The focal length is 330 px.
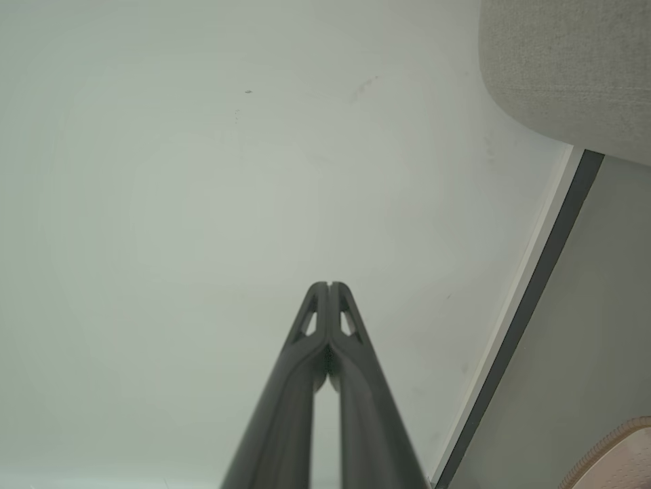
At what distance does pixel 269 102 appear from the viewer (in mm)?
512

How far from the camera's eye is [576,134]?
282 mm

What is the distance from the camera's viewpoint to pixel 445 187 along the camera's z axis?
579 mm

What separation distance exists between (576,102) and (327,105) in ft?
1.14

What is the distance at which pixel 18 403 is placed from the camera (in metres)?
0.72

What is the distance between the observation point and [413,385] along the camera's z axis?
0.77 m

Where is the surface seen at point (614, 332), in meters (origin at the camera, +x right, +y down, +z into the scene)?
(0.470, 0.142, 0.506)

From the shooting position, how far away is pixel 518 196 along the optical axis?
1.943 feet

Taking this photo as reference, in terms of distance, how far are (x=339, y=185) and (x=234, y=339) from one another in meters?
0.39

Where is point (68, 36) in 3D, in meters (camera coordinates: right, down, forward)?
(-0.356, -0.288, 0.461)

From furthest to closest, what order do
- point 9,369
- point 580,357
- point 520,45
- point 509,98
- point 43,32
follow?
point 9,369 > point 580,357 > point 43,32 > point 509,98 > point 520,45

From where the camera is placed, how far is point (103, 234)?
1.900 feet

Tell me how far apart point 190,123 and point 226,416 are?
2.185 feet

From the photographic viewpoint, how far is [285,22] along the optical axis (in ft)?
1.55

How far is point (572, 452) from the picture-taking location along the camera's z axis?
0.54m

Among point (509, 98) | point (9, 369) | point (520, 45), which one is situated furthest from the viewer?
point (9, 369)

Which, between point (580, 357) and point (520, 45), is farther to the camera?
point (580, 357)

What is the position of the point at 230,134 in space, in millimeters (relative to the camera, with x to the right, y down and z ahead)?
(-150, -170, 528)

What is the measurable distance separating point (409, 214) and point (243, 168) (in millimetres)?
298

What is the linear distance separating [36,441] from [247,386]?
0.59m

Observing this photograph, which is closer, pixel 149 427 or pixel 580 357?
pixel 580 357

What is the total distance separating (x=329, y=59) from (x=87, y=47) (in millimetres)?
339

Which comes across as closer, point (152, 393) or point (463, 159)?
point (463, 159)
